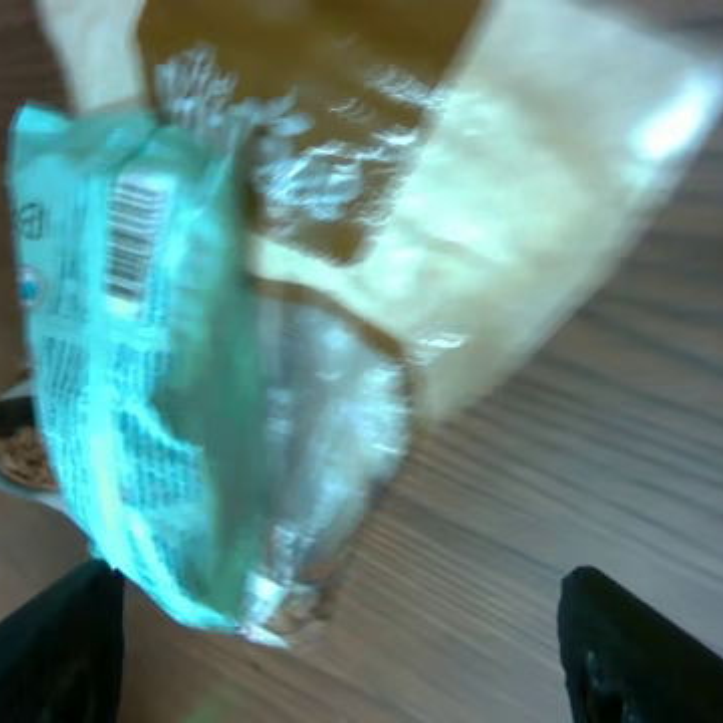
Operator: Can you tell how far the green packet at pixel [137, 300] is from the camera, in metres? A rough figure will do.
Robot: About 0.14 metres.
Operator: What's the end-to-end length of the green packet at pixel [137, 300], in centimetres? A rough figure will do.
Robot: About 12 centimetres.
